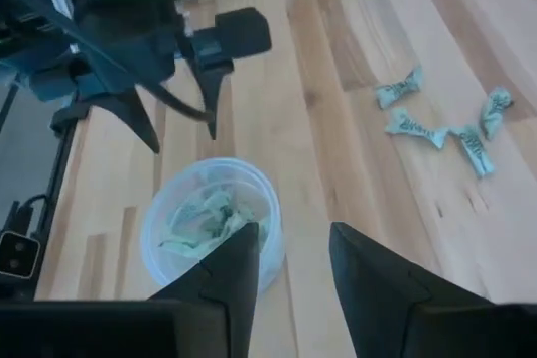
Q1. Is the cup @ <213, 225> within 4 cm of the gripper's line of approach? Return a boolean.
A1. False

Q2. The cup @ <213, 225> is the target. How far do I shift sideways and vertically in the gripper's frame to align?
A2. Left: 5 cm and down: 7 cm.

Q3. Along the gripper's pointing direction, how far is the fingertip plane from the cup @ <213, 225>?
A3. 14 cm.

